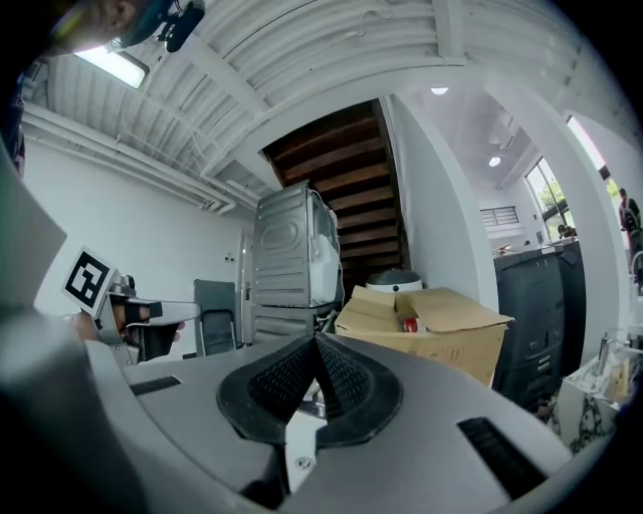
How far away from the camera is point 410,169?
3.923 feet

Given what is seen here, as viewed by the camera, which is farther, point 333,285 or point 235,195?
point 235,195

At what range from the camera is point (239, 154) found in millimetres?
1282

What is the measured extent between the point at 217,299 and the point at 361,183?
2.34 meters

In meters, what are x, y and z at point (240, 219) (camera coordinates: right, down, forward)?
(-1.451, -0.677, 2.514)

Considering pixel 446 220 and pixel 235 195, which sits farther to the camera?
pixel 235 195

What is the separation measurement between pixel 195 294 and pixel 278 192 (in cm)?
166.1

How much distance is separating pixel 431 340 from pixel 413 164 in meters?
1.35

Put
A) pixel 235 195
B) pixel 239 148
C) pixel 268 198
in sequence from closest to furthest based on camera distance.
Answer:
pixel 268 198 → pixel 239 148 → pixel 235 195

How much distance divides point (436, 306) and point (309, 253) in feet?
2.25

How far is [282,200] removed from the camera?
1024mm

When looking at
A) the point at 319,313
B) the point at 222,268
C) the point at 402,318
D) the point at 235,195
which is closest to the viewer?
the point at 402,318

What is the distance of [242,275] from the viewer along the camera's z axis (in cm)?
238.5

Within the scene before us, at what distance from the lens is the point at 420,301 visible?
61.1 cm

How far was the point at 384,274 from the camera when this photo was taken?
51.10 inches

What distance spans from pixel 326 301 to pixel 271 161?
156.1 cm

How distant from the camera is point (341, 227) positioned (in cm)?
196.5

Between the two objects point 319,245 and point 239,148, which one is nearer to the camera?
point 319,245

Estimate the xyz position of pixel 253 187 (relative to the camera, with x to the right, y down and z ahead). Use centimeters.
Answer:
(-97.5, -100.8, 198.3)

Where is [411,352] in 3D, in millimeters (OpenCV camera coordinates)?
(249, 265, 342)

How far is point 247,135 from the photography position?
1.09 m

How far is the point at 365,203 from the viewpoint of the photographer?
5.492 ft

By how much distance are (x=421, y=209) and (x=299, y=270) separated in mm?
1165
